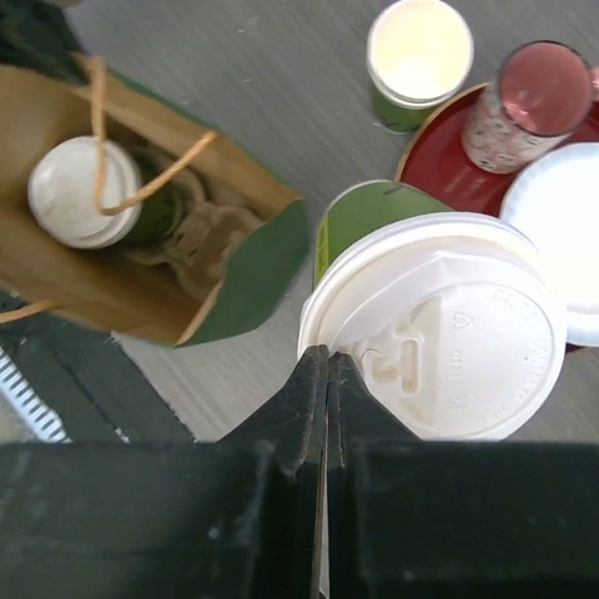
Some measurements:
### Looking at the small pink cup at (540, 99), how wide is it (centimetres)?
~8.2 centimetres

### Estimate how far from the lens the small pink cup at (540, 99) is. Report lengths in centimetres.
~41.9 centimetres

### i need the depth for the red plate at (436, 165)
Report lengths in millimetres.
~533 millimetres

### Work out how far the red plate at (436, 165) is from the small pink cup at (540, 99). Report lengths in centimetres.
~13.5 centimetres

